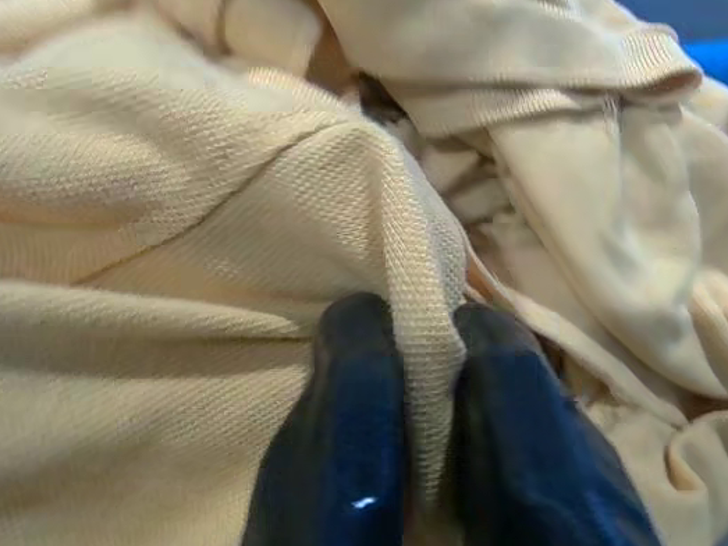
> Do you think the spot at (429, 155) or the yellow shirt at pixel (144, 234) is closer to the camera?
yellow shirt at pixel (144, 234)
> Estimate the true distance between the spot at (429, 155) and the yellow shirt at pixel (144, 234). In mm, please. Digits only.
63
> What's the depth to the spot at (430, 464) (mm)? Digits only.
72
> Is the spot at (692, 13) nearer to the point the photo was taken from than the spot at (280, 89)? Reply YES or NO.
NO
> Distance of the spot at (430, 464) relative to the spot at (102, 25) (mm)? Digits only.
92
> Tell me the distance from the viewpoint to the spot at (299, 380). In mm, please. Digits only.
94
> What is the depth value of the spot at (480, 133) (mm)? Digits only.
121
